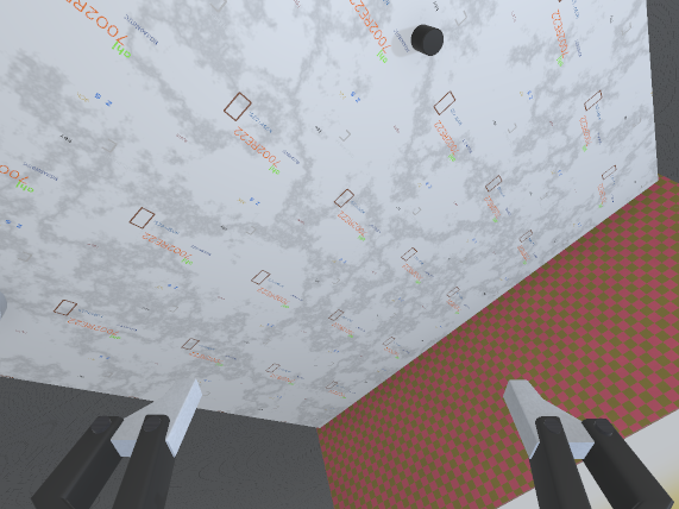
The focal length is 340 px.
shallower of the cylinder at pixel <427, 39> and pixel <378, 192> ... cylinder at pixel <427, 39>
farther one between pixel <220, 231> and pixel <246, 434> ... pixel <246, 434>
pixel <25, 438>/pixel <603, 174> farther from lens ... pixel <25, 438>
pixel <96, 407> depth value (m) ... 1.592
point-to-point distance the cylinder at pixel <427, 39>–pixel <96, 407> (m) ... 1.954
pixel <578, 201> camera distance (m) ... 0.607
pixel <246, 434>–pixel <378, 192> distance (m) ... 2.182
